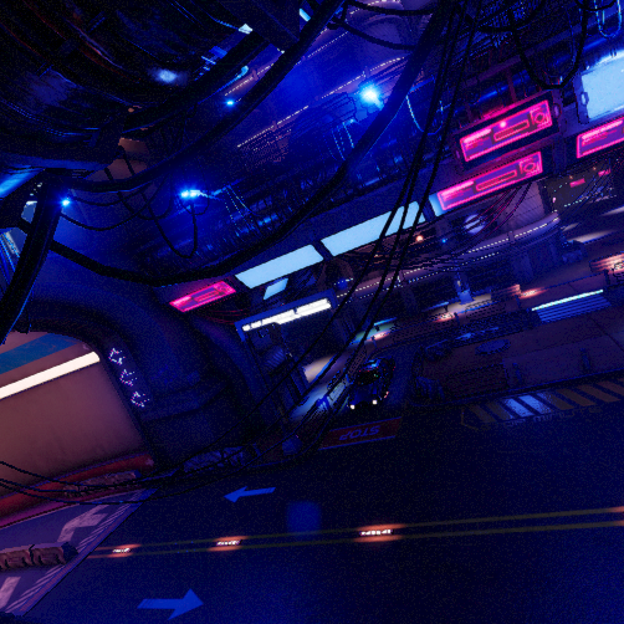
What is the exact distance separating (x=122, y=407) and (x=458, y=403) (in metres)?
20.4

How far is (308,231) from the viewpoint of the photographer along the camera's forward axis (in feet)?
59.6

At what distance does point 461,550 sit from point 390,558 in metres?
2.09

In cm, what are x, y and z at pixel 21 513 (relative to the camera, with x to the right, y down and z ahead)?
(-1969, 1388, 2757)

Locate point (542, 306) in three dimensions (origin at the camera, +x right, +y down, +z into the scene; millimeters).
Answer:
(15967, -320, 26604)

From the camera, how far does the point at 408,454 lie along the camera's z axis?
16.1m

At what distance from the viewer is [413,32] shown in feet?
135

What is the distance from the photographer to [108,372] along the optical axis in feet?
79.2

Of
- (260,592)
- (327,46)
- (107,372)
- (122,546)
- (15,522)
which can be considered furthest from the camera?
(327,46)

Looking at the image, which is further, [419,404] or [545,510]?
[419,404]

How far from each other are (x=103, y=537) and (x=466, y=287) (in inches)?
1267

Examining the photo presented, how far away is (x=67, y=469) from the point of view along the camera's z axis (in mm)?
28132

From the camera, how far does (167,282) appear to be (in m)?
4.66

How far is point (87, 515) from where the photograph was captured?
76.3 feet

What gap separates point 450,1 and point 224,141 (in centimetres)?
4184

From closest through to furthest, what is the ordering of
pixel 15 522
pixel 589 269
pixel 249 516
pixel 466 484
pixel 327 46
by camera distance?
pixel 466 484 < pixel 249 516 < pixel 15 522 < pixel 589 269 < pixel 327 46

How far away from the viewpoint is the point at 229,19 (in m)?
2.65

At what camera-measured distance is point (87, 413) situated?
2670cm

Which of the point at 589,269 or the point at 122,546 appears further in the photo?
the point at 589,269

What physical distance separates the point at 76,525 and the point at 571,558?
2451cm

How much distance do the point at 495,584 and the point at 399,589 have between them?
2.48 metres

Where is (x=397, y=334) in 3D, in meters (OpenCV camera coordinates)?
(7.42, 2.08, 33.77)

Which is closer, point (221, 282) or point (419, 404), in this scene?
point (419, 404)
